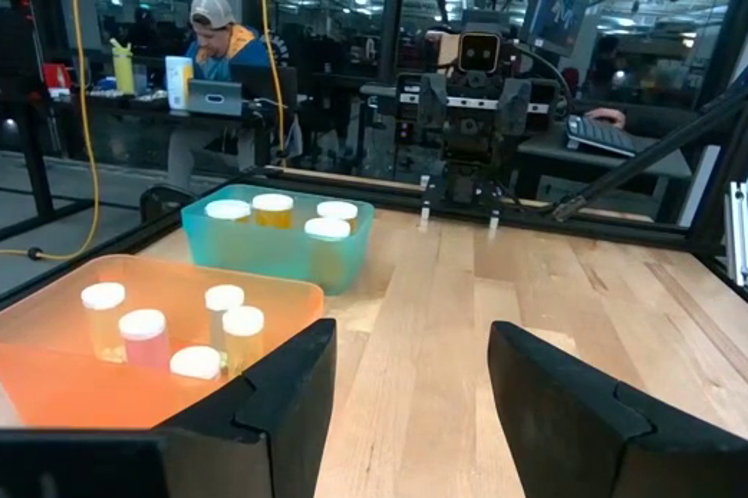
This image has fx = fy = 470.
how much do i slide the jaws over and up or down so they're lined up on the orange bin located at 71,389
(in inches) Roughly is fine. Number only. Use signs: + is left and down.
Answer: [7, 4]
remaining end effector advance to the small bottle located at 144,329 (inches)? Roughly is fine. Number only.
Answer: 6
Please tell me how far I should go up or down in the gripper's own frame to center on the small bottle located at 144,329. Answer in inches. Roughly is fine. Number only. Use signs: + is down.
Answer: 3
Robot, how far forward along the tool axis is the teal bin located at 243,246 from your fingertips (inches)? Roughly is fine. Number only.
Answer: 14
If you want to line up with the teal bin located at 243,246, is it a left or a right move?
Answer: left
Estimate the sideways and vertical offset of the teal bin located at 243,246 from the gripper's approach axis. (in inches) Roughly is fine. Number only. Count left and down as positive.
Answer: [6, 4]
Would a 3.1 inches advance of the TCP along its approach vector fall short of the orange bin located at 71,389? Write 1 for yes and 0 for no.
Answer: 1
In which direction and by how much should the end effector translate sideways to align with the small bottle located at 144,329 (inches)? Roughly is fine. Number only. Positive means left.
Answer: 6
